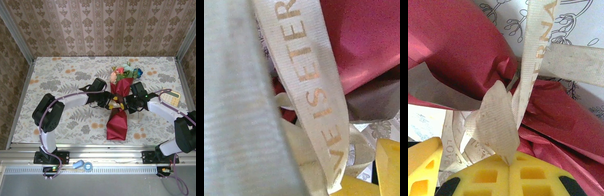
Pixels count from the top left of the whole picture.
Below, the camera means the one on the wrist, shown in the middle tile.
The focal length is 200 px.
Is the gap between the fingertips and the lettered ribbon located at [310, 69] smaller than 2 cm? no
